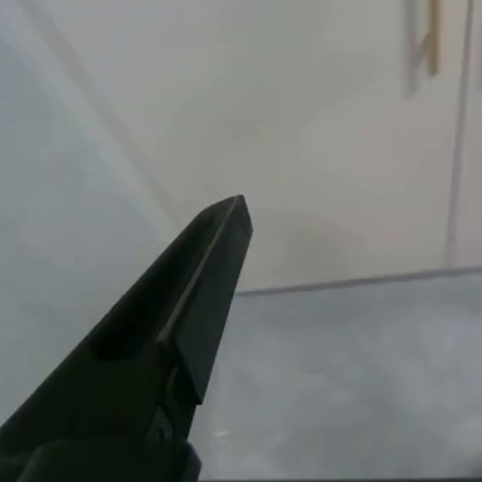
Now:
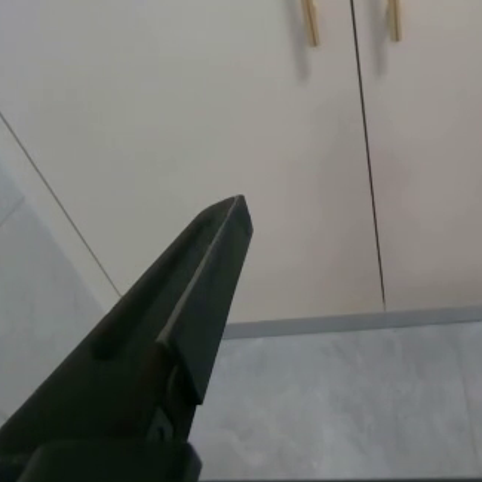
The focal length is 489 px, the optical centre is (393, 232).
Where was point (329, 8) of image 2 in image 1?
[450, 35]
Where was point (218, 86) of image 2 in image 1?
[334, 102]
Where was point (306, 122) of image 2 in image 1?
[408, 128]
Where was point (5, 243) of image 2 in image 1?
[132, 241]
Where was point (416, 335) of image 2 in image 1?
[466, 284]
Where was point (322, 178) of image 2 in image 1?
[414, 172]
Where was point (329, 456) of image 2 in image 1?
[403, 392]
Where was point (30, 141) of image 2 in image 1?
[152, 152]
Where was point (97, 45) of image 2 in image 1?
[227, 71]
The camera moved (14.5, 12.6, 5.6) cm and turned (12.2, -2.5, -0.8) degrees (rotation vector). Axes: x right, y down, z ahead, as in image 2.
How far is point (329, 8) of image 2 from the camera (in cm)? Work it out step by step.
Same point in image 1: (450, 35)
Lens distortion: small
Corrected for the turn = (450, 35) rotated by (-12.2, 2.5, 0.8) degrees = (470, 148)
Parallax in x = 470 − 329 = 141 px
Pixels from centre = 470 − 393 = 77 px
Depth = (focal length × move right − pixels from centre × move ahead) / parallax = (489 × 14.5 − 77 × 5.6) / 141 = (7090.5 − 431.2) / 141 = 6659.3 / 141 = 47.2 cm
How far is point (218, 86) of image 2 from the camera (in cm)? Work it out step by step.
Same point in image 1: (334, 102)
Lens distortion: small
Corrected for the turn = (334, 102) rotated by (-12.2, 2.5, 0.8) degrees = (358, 209)
Parallax in x = 358 − 218 = 140 px
Pixels from centre = 358 − 393 = -35 px
Depth = (focal length × move right − pixels from centre × move ahead) / parallax = (489 × 14.5 − (-35) × 5.6) / 140 = (7090.5 − (-196)) / 140 = 7286.5 / 140 = 52.0 cm
